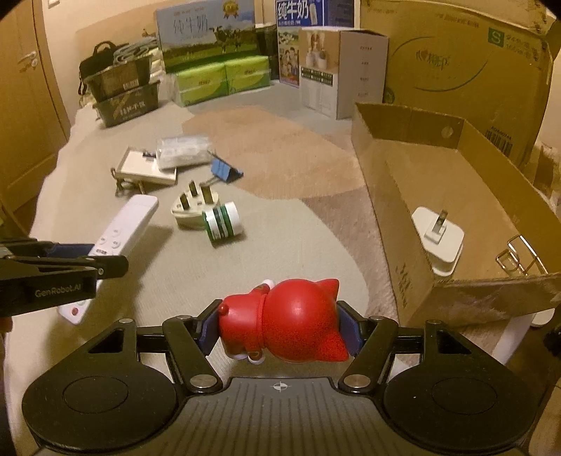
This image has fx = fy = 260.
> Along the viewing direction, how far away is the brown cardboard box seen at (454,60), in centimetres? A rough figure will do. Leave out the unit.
29
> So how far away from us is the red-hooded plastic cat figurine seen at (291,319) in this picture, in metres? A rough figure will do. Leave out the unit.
0.11
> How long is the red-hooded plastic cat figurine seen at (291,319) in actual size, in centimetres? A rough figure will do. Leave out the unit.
5
